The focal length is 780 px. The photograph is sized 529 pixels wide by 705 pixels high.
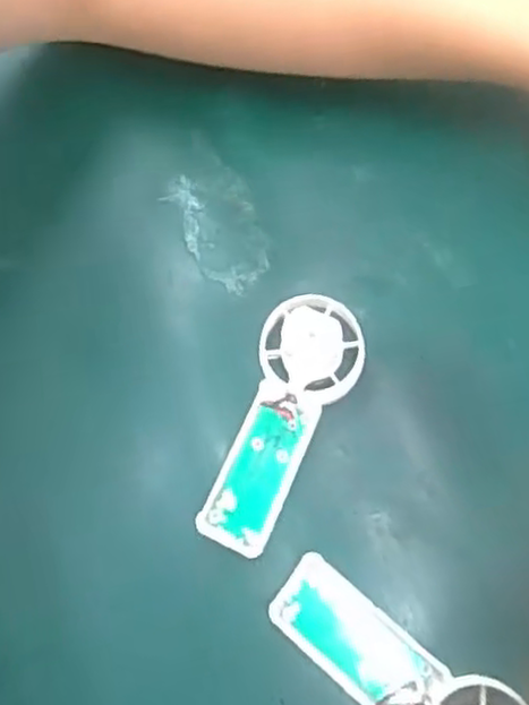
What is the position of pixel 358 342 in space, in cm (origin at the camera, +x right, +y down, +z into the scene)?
(3.6, -0.6, 30.5)

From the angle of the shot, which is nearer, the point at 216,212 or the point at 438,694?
the point at 438,694

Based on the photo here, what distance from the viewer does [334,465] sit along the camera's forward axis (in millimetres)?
308

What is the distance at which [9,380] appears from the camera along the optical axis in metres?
0.325

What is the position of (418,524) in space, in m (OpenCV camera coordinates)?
(0.055, 0.057, 0.301)

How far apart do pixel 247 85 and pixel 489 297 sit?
0.471ft

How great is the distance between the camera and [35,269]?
0.338 metres

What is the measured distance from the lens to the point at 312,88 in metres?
0.339

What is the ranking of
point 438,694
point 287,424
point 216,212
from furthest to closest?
point 216,212, point 287,424, point 438,694

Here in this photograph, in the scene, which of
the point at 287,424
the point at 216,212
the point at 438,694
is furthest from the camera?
the point at 216,212

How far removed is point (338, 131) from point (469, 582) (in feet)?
0.601

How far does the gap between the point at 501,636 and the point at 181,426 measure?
13.1 centimetres

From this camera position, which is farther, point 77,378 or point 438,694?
point 77,378

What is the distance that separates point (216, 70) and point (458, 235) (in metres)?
0.134

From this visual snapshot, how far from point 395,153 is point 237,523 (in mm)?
162

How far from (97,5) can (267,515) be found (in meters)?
0.210

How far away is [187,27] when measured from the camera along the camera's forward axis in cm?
31.5

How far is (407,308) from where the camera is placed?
32.1 cm

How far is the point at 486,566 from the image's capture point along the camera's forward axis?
0.956ft

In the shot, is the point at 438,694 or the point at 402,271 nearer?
the point at 438,694

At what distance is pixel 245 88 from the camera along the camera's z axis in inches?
13.51

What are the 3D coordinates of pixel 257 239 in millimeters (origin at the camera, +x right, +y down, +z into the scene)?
(-3, -51, 337)

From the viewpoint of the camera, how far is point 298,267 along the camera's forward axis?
333 mm
